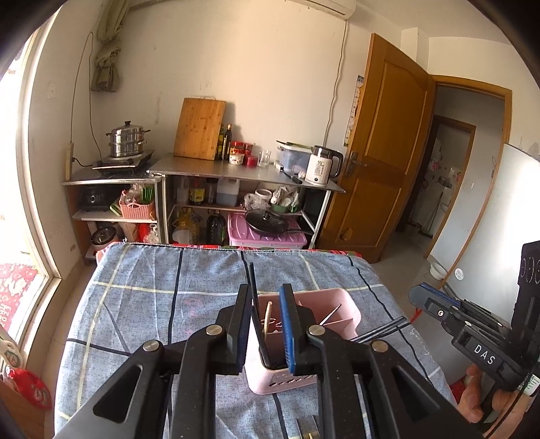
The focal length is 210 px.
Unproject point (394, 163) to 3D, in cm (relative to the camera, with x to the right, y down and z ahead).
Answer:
(99.9, -57.2, 134.8)

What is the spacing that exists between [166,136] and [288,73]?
1014 mm

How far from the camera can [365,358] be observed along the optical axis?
6.3 cm

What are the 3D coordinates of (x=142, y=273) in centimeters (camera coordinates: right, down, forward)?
(-28.9, 8.5, 41.1)

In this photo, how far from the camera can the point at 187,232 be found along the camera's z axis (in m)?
1.443

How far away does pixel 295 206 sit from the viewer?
161.9cm

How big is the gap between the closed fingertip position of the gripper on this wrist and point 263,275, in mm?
368

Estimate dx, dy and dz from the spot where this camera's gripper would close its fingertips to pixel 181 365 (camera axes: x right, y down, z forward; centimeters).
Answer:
(-2.9, 1.0, -7.4)

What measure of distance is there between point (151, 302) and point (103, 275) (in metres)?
0.158

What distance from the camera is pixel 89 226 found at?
111.4 cm

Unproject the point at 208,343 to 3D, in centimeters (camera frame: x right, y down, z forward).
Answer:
(-2.3, 4.1, 7.0)

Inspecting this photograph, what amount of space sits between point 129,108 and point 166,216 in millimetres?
914

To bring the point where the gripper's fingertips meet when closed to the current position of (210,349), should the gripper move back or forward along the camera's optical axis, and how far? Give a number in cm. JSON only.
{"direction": "back", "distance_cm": 6.2}

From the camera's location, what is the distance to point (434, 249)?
2184mm

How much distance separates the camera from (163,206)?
1106 mm

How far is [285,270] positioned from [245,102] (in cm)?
129.8

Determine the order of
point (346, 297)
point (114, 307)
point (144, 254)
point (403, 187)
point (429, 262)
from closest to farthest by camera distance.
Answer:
point (346, 297), point (114, 307), point (144, 254), point (403, 187), point (429, 262)

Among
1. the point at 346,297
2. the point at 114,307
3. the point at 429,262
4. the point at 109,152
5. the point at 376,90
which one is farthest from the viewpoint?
the point at 429,262

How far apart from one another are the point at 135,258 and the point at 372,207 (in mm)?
1648

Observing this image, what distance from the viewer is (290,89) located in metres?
1.256

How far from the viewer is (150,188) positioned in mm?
1072

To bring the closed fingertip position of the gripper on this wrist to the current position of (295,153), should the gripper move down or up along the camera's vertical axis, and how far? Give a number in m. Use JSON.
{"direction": "up", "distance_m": 0.594}

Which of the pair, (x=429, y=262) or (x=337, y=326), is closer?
(x=337, y=326)

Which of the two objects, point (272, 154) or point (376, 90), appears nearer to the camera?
point (376, 90)

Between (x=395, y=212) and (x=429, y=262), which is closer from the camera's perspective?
(x=395, y=212)

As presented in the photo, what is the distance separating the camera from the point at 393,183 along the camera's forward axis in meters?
1.450

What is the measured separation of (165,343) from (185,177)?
1.238m
